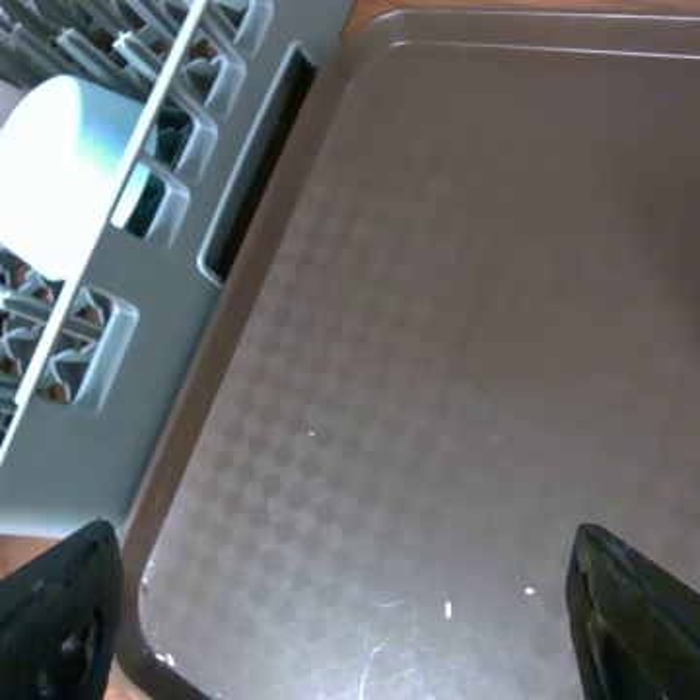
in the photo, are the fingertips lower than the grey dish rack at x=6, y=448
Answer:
Yes
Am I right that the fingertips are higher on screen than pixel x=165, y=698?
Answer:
Yes
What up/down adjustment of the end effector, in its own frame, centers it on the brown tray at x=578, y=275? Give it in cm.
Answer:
2.1cm down
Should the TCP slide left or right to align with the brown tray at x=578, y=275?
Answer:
Right
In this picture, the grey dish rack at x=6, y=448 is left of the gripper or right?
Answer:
Left
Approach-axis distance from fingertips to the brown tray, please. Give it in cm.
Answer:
Approx. 21.3cm
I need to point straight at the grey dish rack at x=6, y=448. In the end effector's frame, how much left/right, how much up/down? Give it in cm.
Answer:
15.5cm left; 9.3cm down
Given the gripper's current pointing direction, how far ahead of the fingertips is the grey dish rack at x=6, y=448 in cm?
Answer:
Approx. 17.4cm
